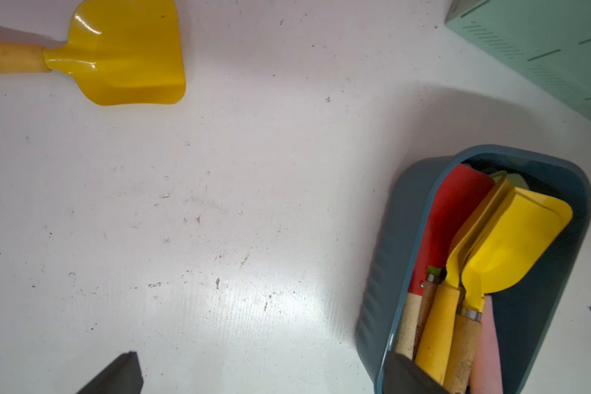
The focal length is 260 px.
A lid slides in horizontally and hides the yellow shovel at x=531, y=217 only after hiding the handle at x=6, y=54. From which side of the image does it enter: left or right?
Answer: left
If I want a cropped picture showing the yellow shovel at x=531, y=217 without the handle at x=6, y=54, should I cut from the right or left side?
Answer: left
